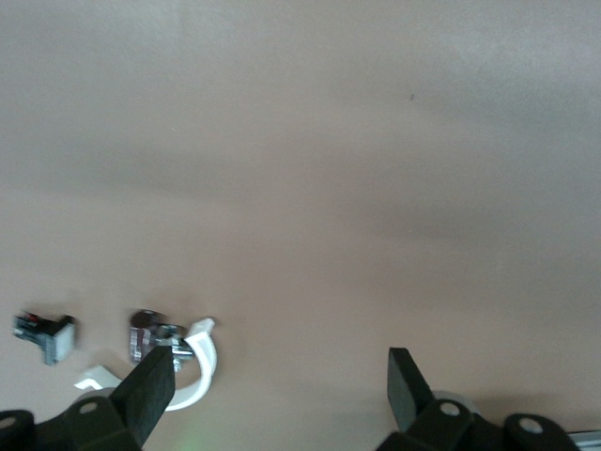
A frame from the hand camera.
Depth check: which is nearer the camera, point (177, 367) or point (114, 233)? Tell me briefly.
It looks like point (114, 233) is nearer.
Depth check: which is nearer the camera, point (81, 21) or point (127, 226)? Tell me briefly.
It looks like point (81, 21) is nearer.
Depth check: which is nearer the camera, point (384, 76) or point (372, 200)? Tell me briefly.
It looks like point (384, 76) is nearer.
